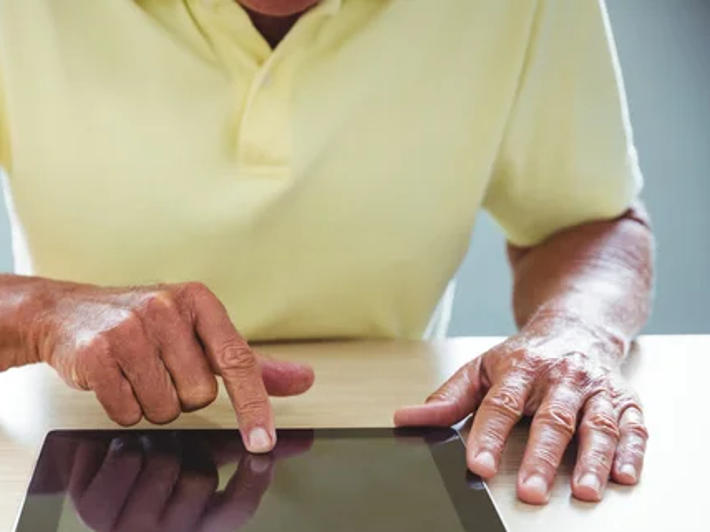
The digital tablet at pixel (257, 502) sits 0.818m from the camera.
